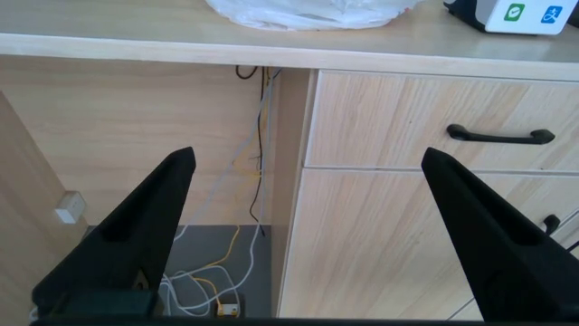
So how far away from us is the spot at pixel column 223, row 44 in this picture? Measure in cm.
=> 27.8 centimetres
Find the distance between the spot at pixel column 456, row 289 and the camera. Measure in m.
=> 0.620 metres
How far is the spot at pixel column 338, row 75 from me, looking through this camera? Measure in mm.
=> 300 millimetres
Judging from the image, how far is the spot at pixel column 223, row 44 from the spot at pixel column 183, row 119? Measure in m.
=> 0.677 metres
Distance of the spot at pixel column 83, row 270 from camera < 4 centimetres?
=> No
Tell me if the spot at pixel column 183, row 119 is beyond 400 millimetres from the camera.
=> Yes
